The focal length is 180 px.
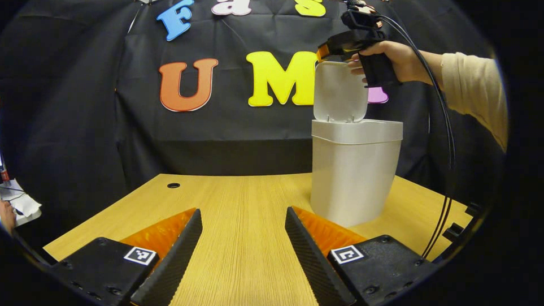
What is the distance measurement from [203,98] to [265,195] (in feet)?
1.75

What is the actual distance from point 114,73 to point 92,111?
0.26 metres

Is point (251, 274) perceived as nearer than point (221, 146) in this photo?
Yes

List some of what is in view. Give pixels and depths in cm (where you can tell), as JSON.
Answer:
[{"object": "white desktop bin", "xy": [353, 178], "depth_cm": 32.2}, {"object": "black cable", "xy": [451, 143]}, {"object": "wooden table", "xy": [238, 263], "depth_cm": 25.3}, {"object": "sleeve", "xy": [474, 93]}]

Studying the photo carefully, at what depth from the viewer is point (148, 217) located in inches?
13.70

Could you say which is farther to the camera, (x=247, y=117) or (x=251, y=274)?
(x=247, y=117)

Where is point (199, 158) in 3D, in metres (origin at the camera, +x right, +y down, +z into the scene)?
(-0.319, 0.030, 0.749)

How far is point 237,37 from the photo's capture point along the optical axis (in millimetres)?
684

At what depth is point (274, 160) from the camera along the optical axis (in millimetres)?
787

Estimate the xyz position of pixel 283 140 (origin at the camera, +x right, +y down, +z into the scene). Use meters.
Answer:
(0.052, -0.060, 0.773)

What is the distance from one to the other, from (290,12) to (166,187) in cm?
112.7

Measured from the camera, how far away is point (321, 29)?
2.418 ft

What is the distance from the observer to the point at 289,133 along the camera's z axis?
30.84 inches

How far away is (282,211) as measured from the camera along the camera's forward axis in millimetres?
454

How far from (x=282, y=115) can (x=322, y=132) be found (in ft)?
1.33

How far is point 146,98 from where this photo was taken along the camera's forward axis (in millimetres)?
659

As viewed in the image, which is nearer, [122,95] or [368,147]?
[368,147]

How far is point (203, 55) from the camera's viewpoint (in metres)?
0.68
